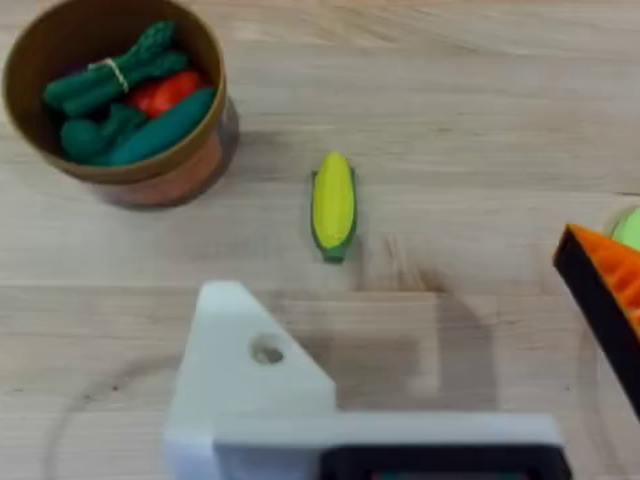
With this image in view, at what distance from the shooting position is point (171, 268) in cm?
40.0

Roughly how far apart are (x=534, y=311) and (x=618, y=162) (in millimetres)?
184

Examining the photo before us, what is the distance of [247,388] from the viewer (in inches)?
4.88

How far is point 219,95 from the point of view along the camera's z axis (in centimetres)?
33.7

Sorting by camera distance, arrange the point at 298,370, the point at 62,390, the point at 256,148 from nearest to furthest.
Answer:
1. the point at 298,370
2. the point at 62,390
3. the point at 256,148

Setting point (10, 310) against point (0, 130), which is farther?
point (0, 130)

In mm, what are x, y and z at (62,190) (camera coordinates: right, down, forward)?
(-220, -43, 420)

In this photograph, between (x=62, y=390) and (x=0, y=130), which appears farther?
(x=0, y=130)

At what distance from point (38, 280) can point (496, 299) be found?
37.4 cm

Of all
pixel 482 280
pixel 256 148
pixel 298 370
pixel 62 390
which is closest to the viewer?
pixel 298 370

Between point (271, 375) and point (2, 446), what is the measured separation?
31.9cm

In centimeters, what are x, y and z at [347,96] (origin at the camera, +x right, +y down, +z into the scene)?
(2.7, -14.0, 47.4)

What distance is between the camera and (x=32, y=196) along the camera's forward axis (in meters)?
0.416

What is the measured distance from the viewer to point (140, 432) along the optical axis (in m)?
0.351

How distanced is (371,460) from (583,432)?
0.347 metres

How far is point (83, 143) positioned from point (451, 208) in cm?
30.1

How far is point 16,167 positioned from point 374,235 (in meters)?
0.314

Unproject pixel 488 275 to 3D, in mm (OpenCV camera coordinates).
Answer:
(145, 30, 414)

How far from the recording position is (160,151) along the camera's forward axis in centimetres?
34.6

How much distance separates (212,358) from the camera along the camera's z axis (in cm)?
13.3

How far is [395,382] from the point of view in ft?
1.234

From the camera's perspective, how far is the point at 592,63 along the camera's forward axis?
1.667 ft
